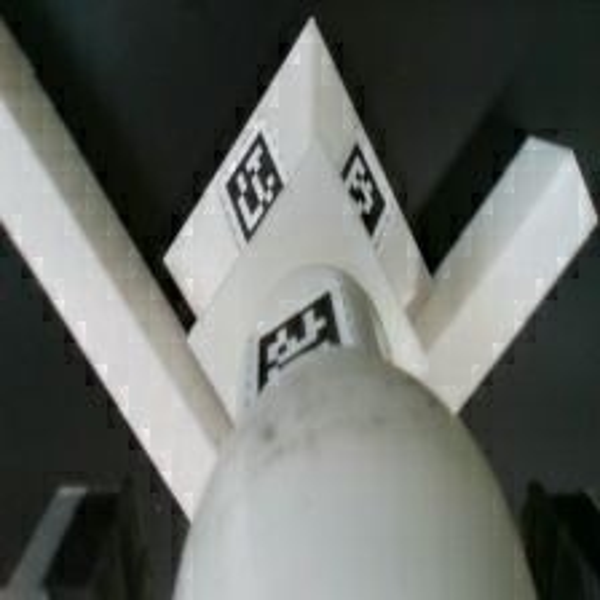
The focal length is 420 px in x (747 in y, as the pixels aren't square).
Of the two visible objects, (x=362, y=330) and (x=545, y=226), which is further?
(x=545, y=226)

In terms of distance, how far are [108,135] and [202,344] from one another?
0.277ft

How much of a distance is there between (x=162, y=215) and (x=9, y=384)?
3.37 inches

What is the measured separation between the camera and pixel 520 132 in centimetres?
18.9

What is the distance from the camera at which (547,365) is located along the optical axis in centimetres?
21.0

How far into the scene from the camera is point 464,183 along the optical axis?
0.629ft

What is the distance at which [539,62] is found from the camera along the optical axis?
18.5 centimetres

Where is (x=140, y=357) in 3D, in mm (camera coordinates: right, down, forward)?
(-63, 14, 164)

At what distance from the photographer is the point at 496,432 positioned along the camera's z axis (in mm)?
215

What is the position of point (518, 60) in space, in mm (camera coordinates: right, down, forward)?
(93, -57, 184)

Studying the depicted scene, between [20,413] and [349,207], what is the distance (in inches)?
6.65

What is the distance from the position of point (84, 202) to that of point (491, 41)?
0.558 ft

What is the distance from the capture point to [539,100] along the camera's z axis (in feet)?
0.615

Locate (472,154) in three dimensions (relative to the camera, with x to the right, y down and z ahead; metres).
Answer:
(0.075, -0.036, 0.190)

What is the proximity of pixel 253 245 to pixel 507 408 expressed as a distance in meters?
0.151

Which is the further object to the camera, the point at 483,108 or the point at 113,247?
the point at 483,108

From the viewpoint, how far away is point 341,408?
60 mm

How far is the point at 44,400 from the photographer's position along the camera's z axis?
0.648 feet

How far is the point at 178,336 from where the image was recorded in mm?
173

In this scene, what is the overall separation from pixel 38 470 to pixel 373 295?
0.171 metres

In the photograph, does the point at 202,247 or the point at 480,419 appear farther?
the point at 480,419

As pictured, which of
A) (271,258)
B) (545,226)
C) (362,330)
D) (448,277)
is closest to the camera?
(362,330)

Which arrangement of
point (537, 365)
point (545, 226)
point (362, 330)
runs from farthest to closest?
point (537, 365)
point (545, 226)
point (362, 330)
